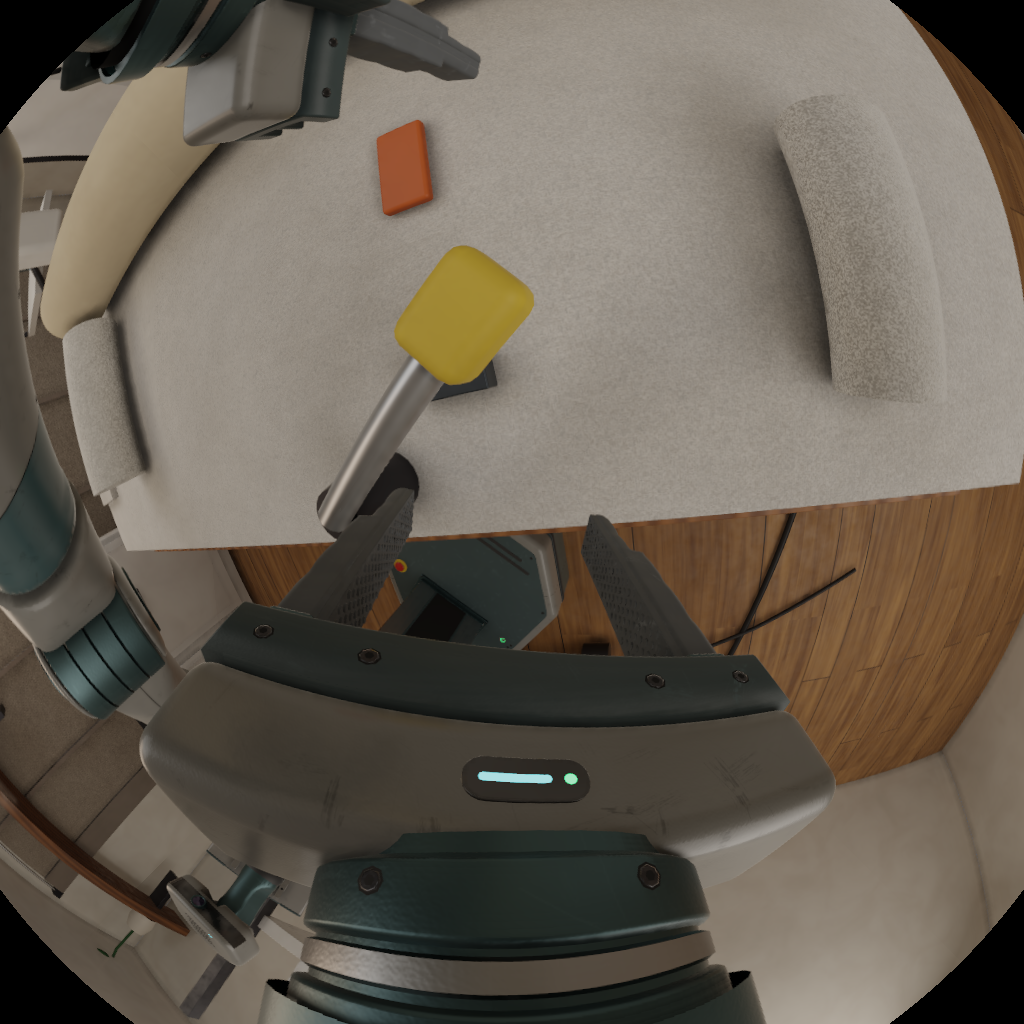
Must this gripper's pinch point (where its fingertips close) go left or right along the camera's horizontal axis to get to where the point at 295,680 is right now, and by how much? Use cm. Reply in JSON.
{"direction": "left", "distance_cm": 3.2}

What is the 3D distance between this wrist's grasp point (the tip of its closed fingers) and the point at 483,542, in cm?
85.0

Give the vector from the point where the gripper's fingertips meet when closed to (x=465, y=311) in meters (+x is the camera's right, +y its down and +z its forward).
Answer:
(-0.023, -0.134, 0.014)

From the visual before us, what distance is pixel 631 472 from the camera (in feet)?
1.24

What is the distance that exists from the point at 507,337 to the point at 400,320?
0.08 meters

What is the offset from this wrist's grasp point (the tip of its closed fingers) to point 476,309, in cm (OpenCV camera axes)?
(-1.6, -13.4, 1.1)

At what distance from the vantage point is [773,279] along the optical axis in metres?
0.26

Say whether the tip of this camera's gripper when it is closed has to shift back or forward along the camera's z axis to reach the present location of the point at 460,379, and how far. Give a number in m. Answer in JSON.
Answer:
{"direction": "forward", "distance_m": 0.044}

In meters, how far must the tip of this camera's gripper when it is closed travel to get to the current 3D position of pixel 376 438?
0.15

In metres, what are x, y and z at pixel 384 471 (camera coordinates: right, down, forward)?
(-0.140, -0.045, 0.405)

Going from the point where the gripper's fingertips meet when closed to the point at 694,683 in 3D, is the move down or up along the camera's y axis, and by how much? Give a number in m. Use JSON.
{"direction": "down", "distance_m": 0.032}

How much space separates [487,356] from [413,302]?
65mm

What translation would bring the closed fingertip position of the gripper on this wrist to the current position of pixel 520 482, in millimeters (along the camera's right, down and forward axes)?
(16, -38, 210)

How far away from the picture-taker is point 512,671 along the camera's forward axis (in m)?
0.07

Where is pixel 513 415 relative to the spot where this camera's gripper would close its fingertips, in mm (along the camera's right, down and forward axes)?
(8, -106, 182)

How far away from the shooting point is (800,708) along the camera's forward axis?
1.26 metres

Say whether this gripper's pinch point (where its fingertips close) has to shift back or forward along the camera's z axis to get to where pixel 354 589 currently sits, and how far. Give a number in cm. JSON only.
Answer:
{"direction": "back", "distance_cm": 9.7}

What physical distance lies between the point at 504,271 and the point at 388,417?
0.14m

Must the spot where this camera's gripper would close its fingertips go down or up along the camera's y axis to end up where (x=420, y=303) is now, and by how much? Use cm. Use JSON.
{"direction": "up", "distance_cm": 14.6}

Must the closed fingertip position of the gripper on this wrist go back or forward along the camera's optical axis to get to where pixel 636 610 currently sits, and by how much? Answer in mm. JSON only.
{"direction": "back", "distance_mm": 79}
